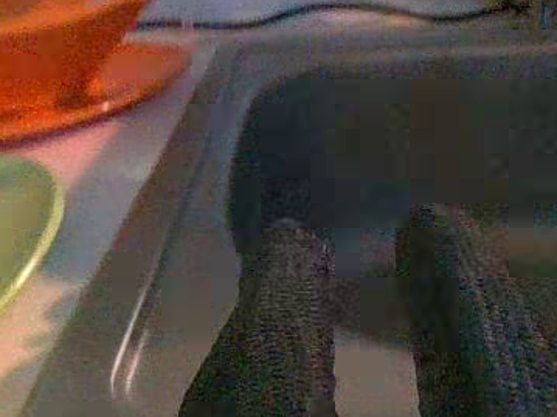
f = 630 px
What's the 3D distance the spot at pixel (x=275, y=406) to the spot at pixel (x=396, y=89), in centimeters? Return JSON.
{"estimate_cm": 41.5}
Please tell me the depth of the spot at pixel (x=110, y=406) as seen from the camera. Give it in centimeters. Return JSON.
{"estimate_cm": 15.0}
Give the depth of the spot at pixel (x=165, y=295) relative to the camera. Give it in centimeters. Return JSON.
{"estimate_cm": 19.3}
Estimate how far from the lens the spot at pixel (x=143, y=371) is. Give it in centimeters. Return JSON.
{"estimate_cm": 16.2}
What is the depth value of the spot at pixel (x=114, y=366), in centimeters? Return JSON.
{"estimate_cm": 16.4}
